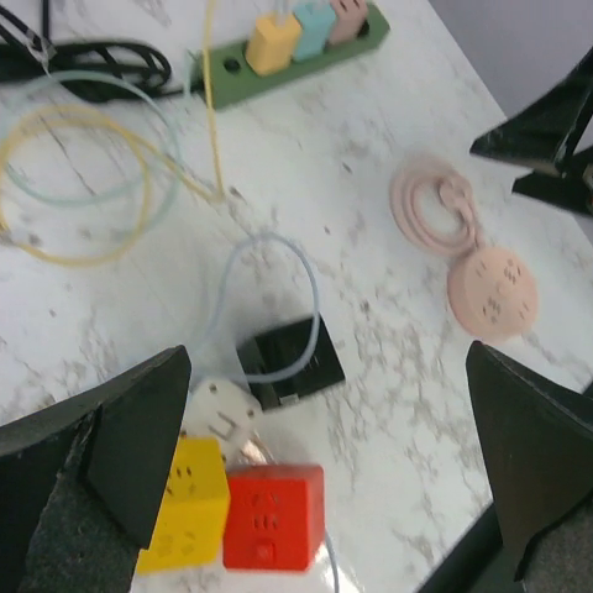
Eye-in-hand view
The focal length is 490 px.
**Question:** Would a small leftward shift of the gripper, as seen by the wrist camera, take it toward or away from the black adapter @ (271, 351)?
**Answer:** toward

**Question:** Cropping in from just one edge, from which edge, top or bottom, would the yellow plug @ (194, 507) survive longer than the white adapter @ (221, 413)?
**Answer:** top

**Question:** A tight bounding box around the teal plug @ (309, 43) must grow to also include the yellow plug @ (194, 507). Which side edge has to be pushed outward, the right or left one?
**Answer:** left

